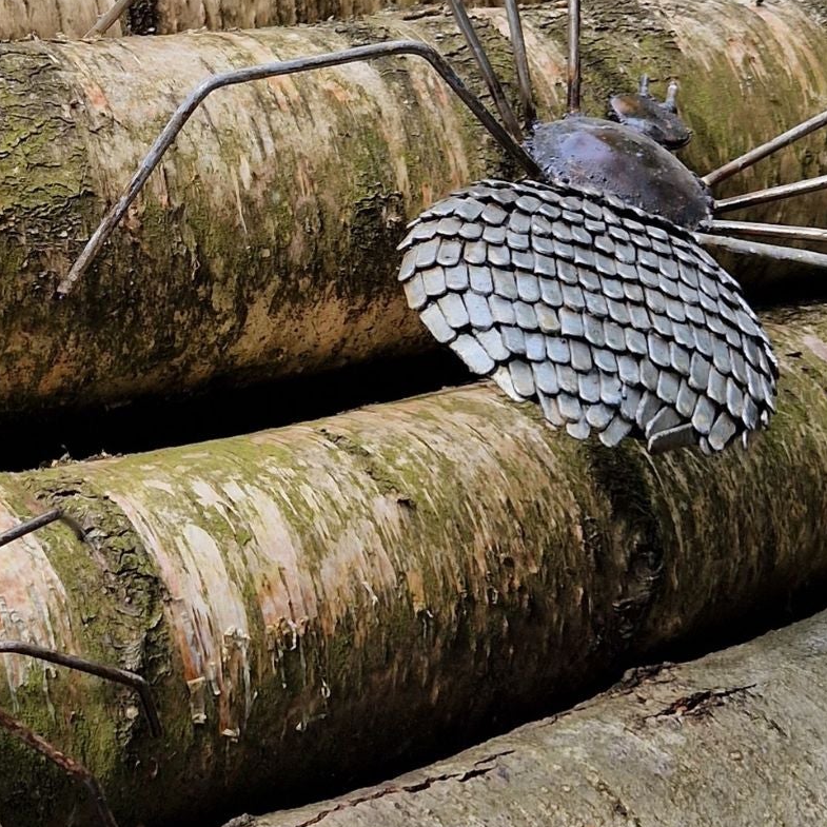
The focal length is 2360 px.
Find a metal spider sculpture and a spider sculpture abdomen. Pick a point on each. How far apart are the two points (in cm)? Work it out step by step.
Metal spider sculpture: pixel (630, 230), depth ≈ 60.2 cm
Spider sculpture abdomen: pixel (589, 316), depth ≈ 56.4 cm
Difference across the image ≈ 2.7 cm
Depth difference = 60.2 - 56.4 = 3.8 cm
Straight-line distance = sqrt(difference across the image^2 + depth difference^2) = sqrt(2.7^2 + 3.8^2) = 4.7 cm
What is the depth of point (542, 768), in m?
0.59
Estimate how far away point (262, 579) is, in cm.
59.2
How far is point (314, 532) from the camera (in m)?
0.60
